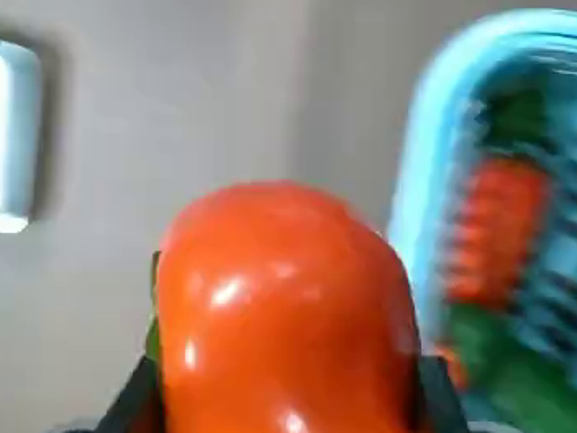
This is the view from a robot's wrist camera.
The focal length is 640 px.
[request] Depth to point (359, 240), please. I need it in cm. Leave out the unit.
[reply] 14.6
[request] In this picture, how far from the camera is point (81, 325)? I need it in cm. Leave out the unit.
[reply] 52.9
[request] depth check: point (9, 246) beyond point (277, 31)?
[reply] yes
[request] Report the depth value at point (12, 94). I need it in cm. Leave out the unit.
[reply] 46.7
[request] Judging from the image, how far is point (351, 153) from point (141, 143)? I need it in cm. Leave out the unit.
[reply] 15.9
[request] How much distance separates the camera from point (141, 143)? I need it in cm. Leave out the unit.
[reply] 47.4
